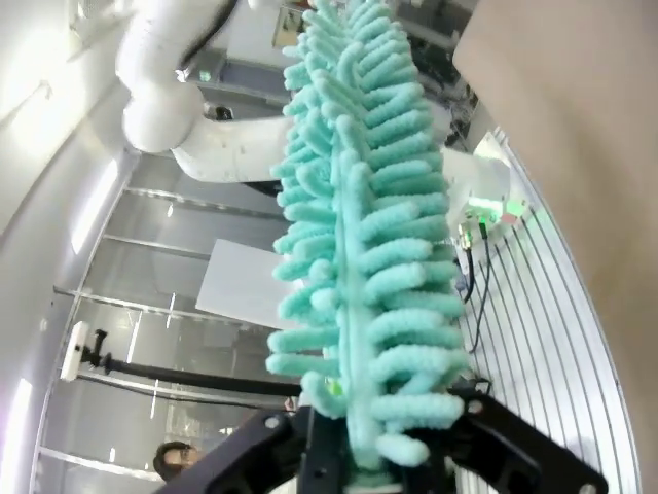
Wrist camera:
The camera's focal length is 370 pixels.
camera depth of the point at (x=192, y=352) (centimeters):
255.9
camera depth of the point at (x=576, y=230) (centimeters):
37.0
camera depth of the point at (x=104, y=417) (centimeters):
198.4
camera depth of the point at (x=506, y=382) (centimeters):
61.4
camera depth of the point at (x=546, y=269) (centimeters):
56.6
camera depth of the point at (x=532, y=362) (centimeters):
56.1
